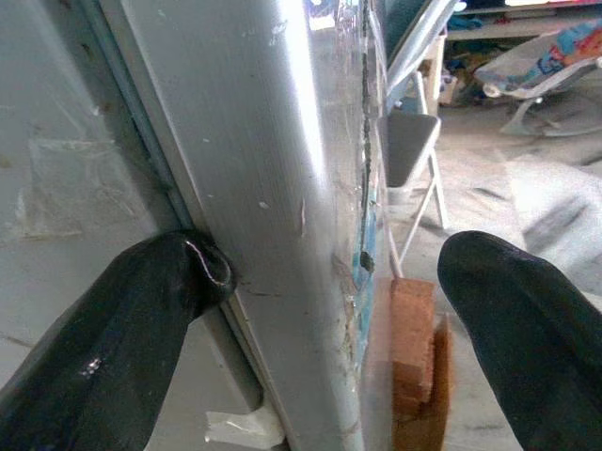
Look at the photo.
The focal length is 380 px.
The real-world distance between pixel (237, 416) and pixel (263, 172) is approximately 0.108 meters.
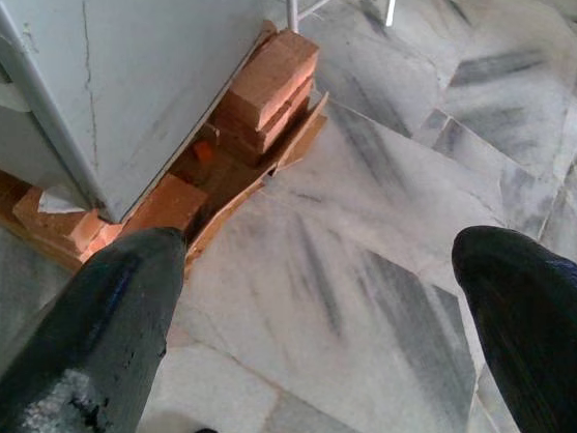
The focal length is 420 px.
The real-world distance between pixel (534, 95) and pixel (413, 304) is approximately 0.731 meters.
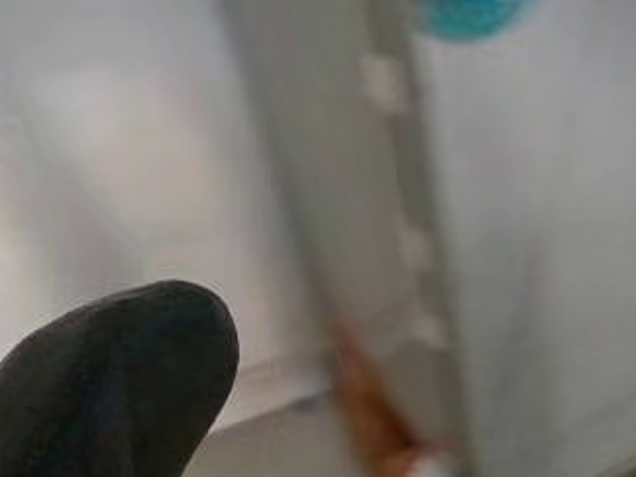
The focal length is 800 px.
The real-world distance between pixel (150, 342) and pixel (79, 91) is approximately 0.895 meters.
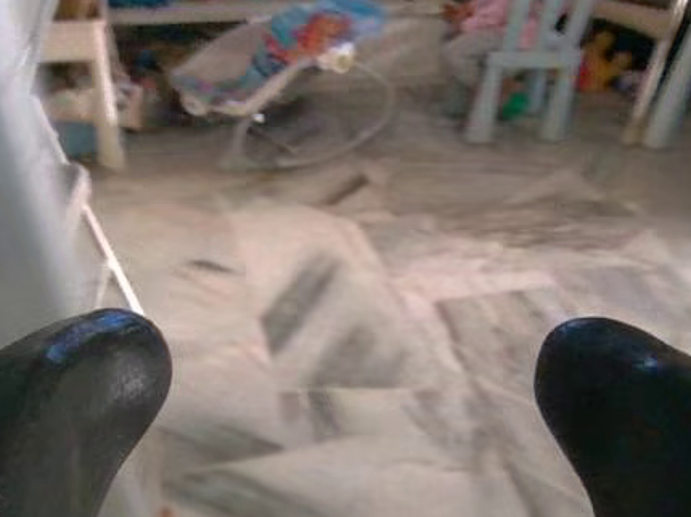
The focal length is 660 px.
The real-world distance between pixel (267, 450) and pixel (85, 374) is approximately 1.034 meters.
